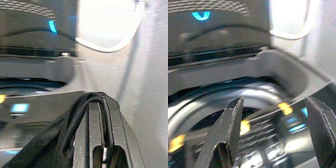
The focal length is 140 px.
the lit control panel seen at (x=292, y=121) observed depth: 22.2 centimetres
the surface at (x=270, y=38) observed depth: 50.3 centimetres
the surface at (x=184, y=25) observed depth: 42.0 centimetres
the surface at (x=261, y=26) observed depth: 48.1 centimetres
the surface at (x=201, y=9) observed depth: 41.2 centimetres
the surface at (x=233, y=65) observed depth: 48.1 centimetres
the surface at (x=270, y=38) / the lit control panel seen at (x=292, y=121) distance: 35.8 centimetres
